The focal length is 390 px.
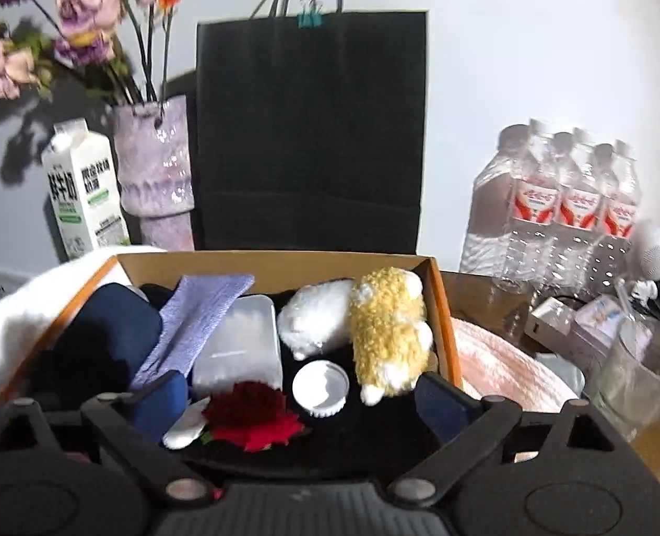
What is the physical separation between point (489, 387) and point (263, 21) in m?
0.420

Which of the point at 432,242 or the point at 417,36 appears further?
the point at 432,242

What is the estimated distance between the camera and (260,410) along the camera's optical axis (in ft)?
0.772

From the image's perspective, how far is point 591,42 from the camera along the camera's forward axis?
0.339m

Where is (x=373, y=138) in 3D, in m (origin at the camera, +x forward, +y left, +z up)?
(0.373, -0.044, 0.129)

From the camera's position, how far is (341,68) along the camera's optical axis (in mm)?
354

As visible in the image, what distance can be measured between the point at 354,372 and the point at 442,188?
0.310 m

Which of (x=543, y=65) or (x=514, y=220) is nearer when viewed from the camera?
(x=543, y=65)

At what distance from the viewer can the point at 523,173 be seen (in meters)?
0.443

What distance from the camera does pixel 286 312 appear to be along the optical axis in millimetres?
312

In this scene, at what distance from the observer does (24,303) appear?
0.316 metres

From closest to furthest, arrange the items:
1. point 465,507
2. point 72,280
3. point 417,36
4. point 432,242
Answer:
point 465,507 → point 417,36 → point 72,280 → point 432,242

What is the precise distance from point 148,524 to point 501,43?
1.680ft

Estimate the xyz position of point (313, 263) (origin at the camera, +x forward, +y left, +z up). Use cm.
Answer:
(35.3, 1.5, 0.4)

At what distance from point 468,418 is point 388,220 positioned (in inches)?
12.92

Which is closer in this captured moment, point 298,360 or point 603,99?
point 298,360

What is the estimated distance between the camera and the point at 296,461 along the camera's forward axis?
22.0 cm

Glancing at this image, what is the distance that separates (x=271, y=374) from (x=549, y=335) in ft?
1.009

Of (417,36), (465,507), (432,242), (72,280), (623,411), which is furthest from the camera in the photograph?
(432,242)

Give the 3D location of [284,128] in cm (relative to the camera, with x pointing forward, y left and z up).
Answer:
(39.5, 4.7, 15.0)

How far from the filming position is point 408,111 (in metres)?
0.348

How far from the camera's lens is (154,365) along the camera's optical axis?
0.944 ft

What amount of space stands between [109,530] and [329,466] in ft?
0.647
